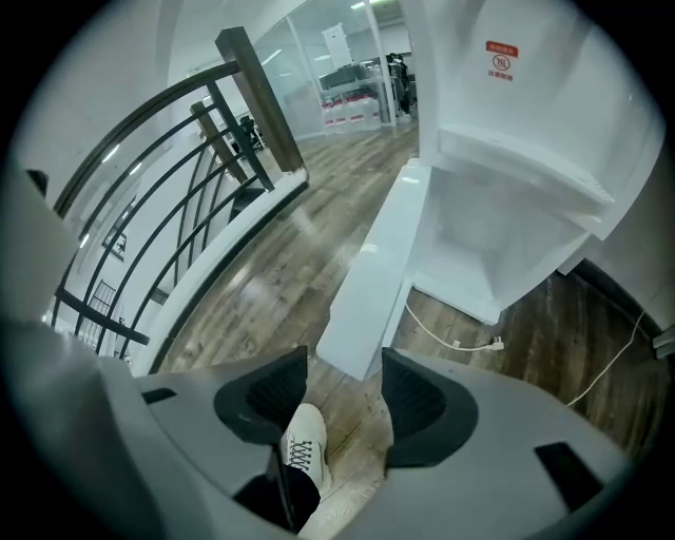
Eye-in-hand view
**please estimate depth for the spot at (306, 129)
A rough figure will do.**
249 cm, roughly.

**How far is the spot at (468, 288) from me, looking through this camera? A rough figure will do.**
Somewhere near 40 cm.

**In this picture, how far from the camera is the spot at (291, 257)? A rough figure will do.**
The depth is 75 cm.

